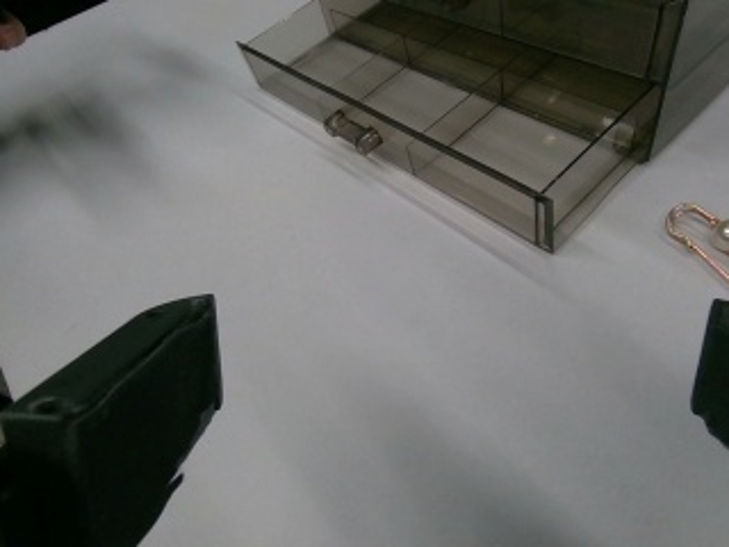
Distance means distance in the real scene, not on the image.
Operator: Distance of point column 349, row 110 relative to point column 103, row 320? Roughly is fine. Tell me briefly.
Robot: 15 centimetres or so.
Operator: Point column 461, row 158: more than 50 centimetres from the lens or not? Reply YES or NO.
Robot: NO.
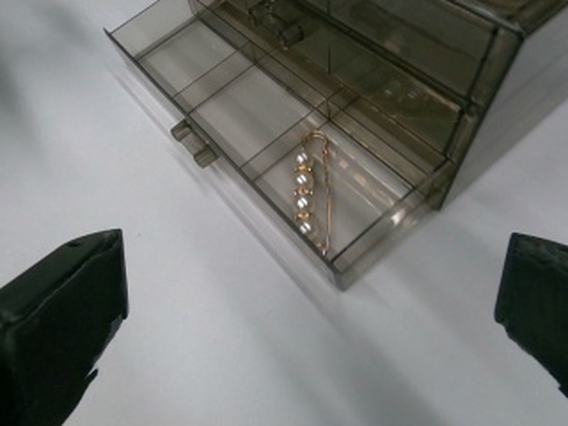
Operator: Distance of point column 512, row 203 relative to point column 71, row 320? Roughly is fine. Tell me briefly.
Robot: 20 centimetres or so.
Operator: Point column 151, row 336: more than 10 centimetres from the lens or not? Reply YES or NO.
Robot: YES.
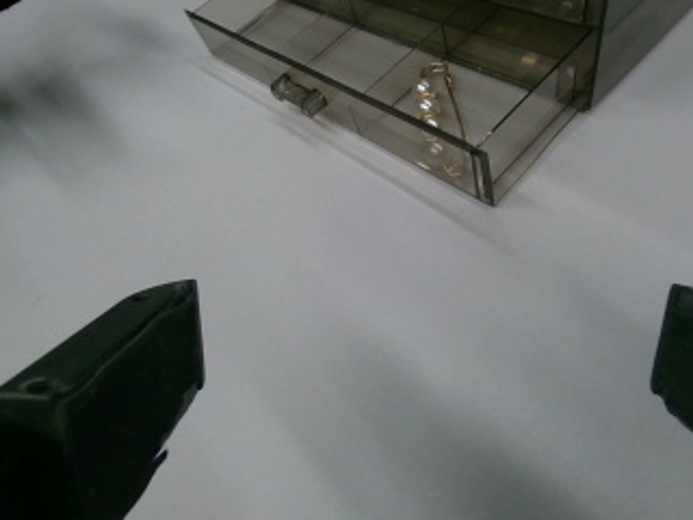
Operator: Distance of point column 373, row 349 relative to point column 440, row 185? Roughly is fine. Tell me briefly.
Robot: 8 centimetres or so.
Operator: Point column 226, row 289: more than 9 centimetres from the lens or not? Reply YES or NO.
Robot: YES.
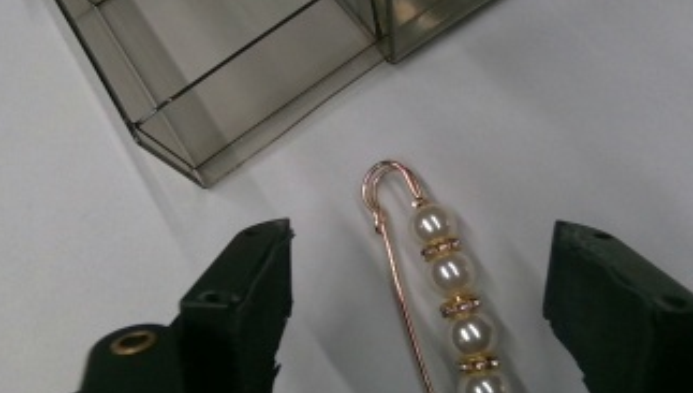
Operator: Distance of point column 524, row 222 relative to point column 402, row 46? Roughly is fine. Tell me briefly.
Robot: 6 centimetres or so.
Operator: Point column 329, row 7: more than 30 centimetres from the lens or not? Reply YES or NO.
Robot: NO.
